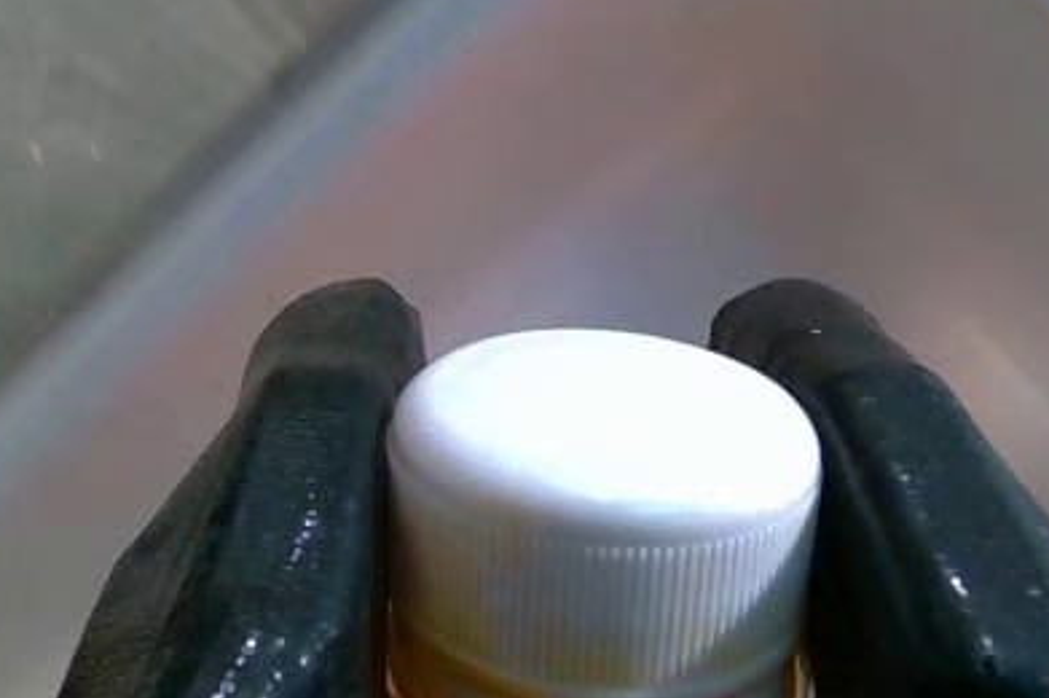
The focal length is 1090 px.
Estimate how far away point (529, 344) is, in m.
0.076
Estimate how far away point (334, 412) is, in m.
0.071
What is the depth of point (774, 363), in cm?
7.9
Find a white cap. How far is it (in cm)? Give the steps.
Pixel: (604, 497)
Edges: (393, 557), (808, 557)
Span in the image = 808 - 393 = 415 px
Physical span ~ 2.5 cm
Distance = focal length * physical span / span in the image = 1090 * 2.5 / 415 = 6.6 cm
